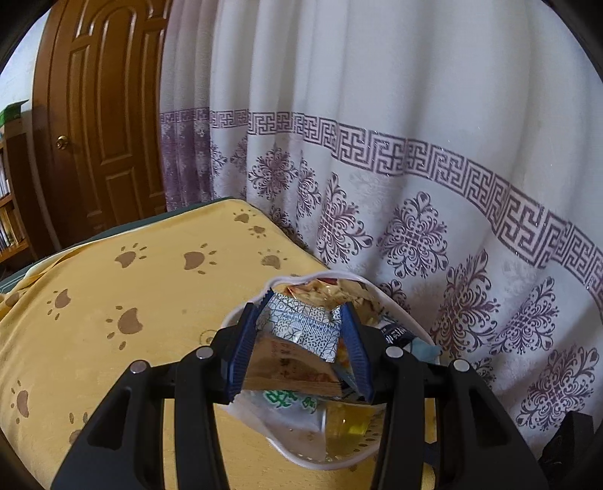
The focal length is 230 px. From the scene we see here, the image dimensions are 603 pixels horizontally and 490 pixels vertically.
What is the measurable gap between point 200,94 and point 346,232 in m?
0.78

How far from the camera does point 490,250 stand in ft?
0.53

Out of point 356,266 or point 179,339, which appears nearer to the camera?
point 179,339

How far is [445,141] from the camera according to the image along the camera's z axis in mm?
232

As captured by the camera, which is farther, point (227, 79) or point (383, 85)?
point (227, 79)

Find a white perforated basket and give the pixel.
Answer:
[298,452]

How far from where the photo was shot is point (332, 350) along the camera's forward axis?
112 millimetres

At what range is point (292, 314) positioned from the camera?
0.404 ft

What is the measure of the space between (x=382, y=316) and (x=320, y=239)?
20.0 cm

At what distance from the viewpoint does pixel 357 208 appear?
29.2 cm

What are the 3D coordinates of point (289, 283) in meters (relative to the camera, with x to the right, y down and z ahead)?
(-0.010, 0.034, 0.227)

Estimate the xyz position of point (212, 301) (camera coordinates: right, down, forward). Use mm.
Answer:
(-114, 69, 284)

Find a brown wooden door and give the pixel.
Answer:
(102,112)

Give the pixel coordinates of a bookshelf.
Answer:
[11, 210]

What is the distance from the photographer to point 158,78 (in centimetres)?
76.5

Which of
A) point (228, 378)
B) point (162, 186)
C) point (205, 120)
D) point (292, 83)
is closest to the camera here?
point (228, 378)

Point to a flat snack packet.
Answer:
(298, 351)

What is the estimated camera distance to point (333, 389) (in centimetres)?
12.7

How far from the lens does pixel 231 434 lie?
0.517 ft

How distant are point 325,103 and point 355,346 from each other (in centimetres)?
35.4

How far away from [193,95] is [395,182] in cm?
81.5
